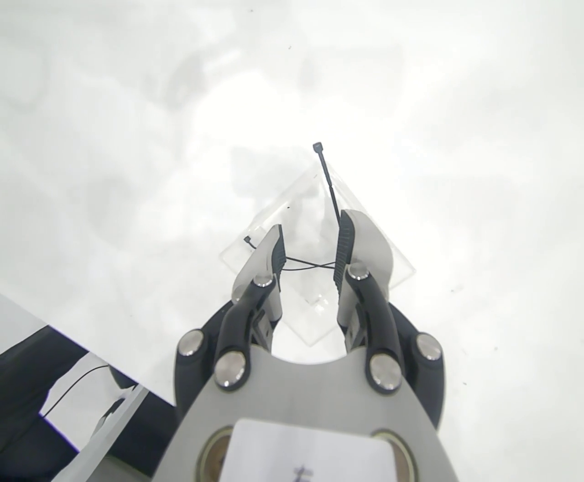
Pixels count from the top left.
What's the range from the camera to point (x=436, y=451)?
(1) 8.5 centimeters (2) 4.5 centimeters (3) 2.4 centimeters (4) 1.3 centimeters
2

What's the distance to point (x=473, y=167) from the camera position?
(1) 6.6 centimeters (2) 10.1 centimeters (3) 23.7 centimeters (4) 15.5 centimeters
4

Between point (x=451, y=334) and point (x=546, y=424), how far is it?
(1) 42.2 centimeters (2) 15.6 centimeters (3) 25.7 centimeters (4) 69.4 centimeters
2

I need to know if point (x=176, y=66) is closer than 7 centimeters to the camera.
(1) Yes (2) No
2

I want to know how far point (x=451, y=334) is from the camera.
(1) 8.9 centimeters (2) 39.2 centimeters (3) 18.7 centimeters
3

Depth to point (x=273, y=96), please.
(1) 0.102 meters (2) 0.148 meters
2

